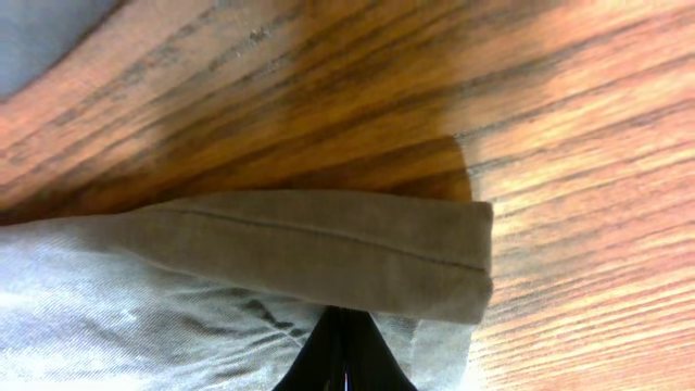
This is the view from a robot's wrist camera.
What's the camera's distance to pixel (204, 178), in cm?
approx. 7.4 cm

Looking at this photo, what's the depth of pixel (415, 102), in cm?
approx. 6.5 cm

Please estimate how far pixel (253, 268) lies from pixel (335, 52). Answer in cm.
approx. 4.8 cm

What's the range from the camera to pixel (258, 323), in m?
approx. 0.091 m

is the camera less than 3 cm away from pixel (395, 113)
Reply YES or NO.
NO

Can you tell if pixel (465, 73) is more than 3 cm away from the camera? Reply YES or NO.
YES

